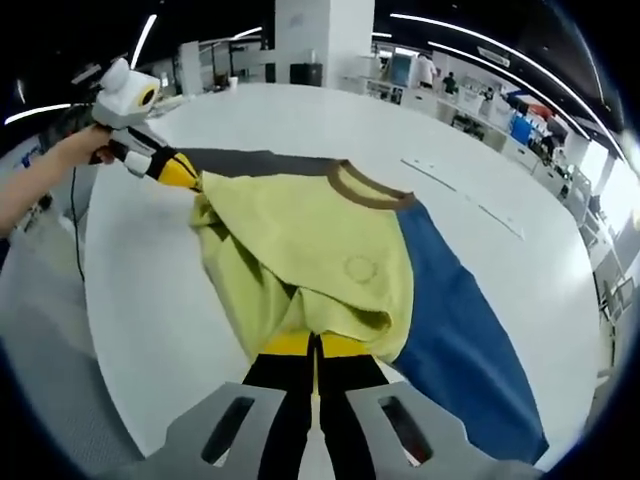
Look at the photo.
Am I right that the spot at (279, 120) is closer to the camera than the spot at (428, 373), or not? Return JSON.
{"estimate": false}
I'd like to know which is nearer the camera: the spot at (163, 229) or the spot at (379, 139). Return JSON.
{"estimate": "spot at (163, 229)"}
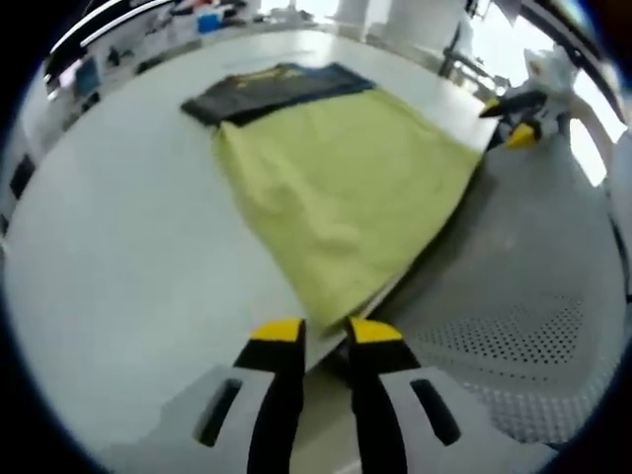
Am I right that the spot at (353, 101) is closer to the camera than the spot at (271, 330), or not? Return JSON.
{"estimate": false}
I'd like to know which is nearer the camera: the spot at (295, 74) or the spot at (353, 157). Return JSON.
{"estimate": "spot at (353, 157)"}
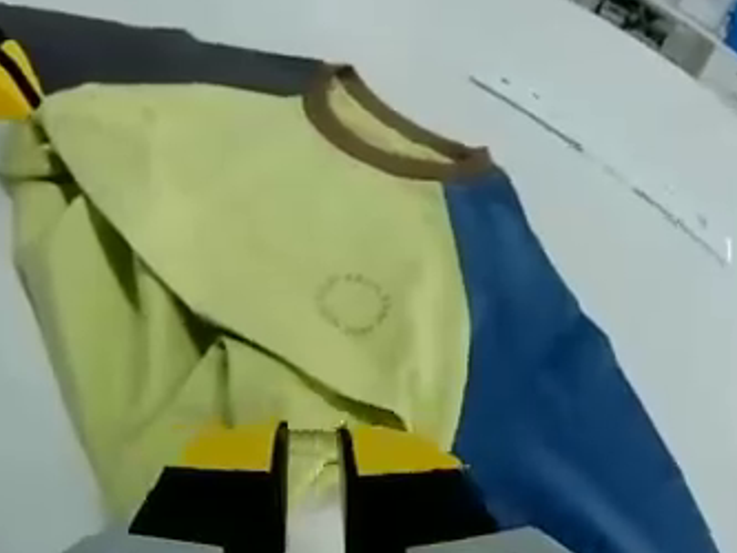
Am I right that the spot at (151, 304) is closer to the camera than the spot at (465, 76), or not? Return JSON.
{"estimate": true}
I'd like to know which is nearer the camera: the spot at (29, 392) or the spot at (642, 162). Return JSON.
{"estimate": "spot at (29, 392)"}
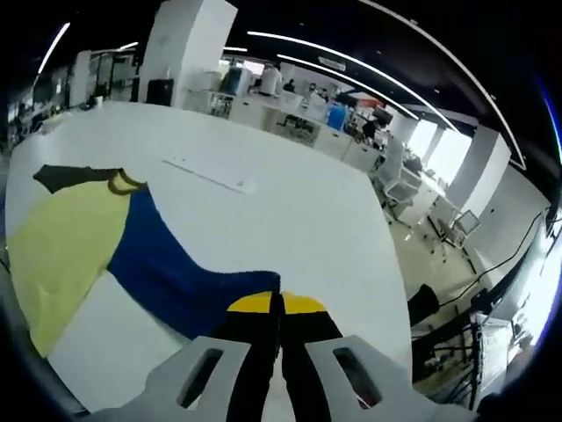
Am I right that the spot at (367, 83) is closer to the camera than the spot at (265, 124), or not? Return JSON.
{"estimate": false}
I'd like to know which is nearer the camera: the spot at (169, 70) or the spot at (193, 135). Return JSON.
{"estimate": "spot at (193, 135)"}
